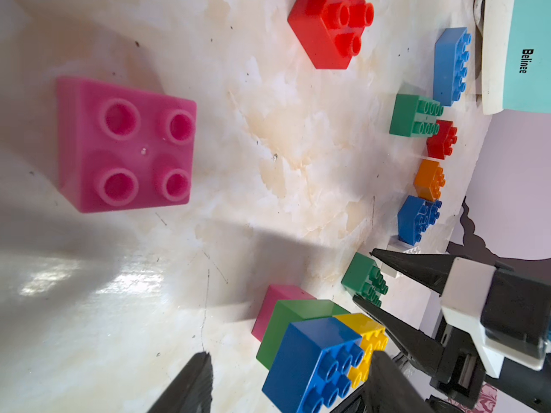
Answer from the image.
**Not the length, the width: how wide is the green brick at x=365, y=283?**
1.2 inches

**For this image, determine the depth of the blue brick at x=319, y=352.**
4.7 inches

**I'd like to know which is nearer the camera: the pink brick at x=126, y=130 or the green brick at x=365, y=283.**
the pink brick

